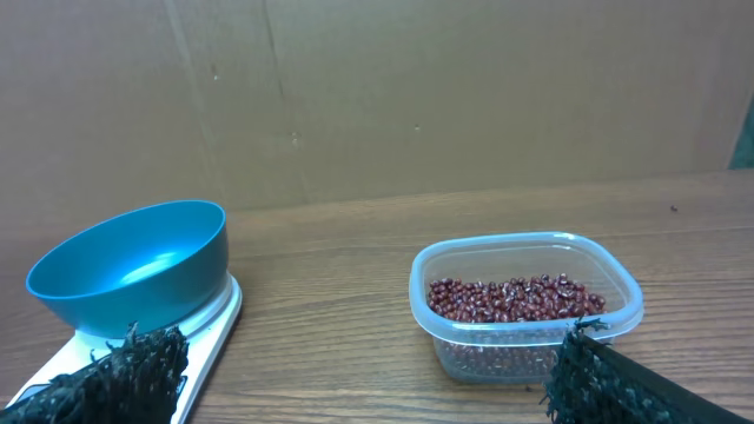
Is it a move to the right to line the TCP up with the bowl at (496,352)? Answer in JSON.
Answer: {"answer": true}
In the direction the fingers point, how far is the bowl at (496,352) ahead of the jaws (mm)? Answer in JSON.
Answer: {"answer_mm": 128}
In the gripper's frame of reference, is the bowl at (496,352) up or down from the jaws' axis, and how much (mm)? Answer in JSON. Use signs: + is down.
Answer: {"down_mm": 128}
